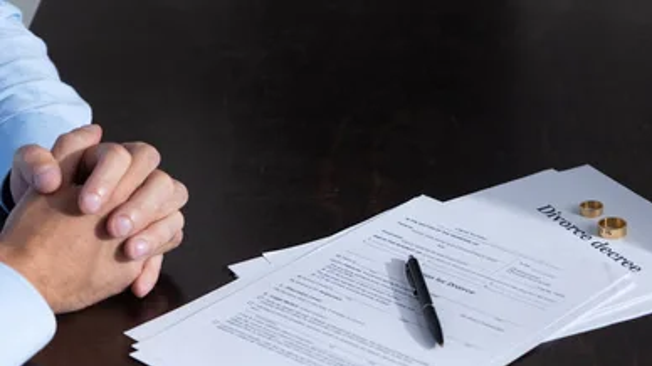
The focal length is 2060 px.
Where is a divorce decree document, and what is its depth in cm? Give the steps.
Location: (375, 328)
Edge pixels: (136, 358), (610, 264)
Apparent size = √((610 − 136)² + (358 − 264)²) = 483 px
Actual size ≈ 34.9 cm
Distance from the camera = focal length × actual size / apparent size = 2060 × 34.9 / 483 = 148.8 cm
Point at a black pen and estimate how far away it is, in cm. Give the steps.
Location: (424, 299)
Edge pixels: (410, 257), (441, 345)
Apparent size = √((441 − 410)² + (345 − 257)²) = 93 px
Actual size ≈ 6.8 cm
Distance from the camera = focal length × actual size / apparent size = 2060 × 6.8 / 93 = 150.6 cm
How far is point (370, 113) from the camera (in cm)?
184.9
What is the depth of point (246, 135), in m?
1.791
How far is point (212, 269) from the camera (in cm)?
157.2
